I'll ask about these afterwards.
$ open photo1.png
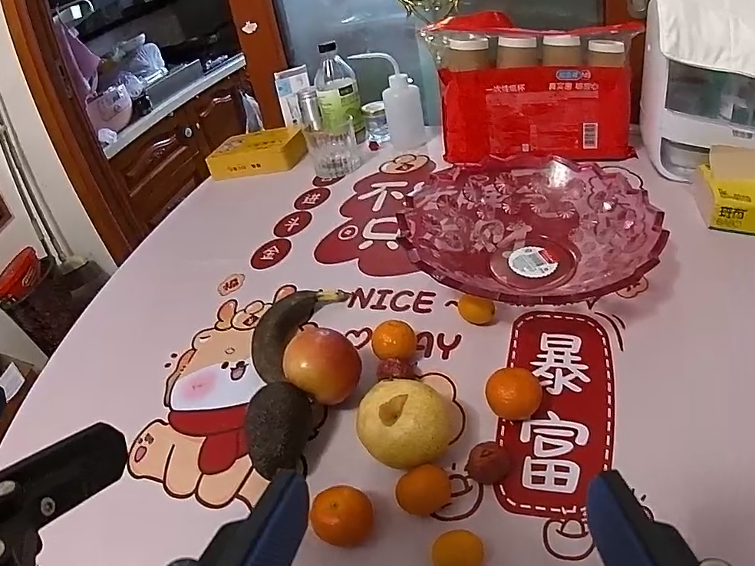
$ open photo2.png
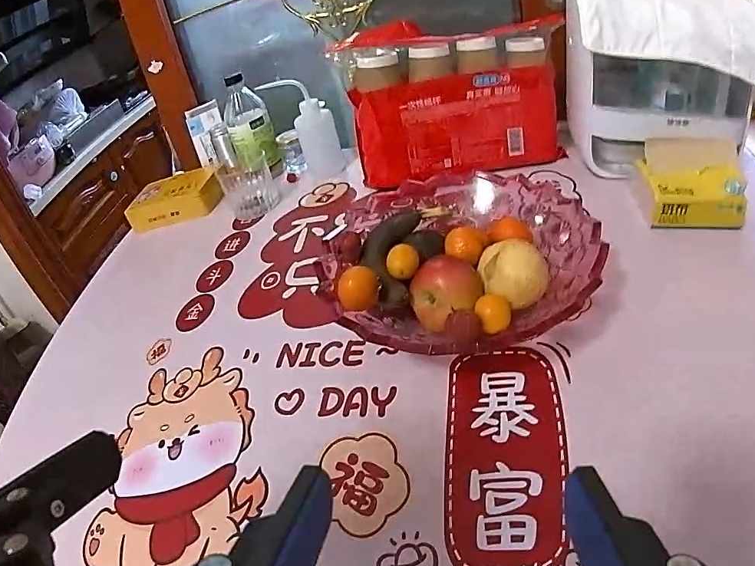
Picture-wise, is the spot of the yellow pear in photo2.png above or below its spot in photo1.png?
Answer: Above
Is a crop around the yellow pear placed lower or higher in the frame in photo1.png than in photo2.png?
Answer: Lower
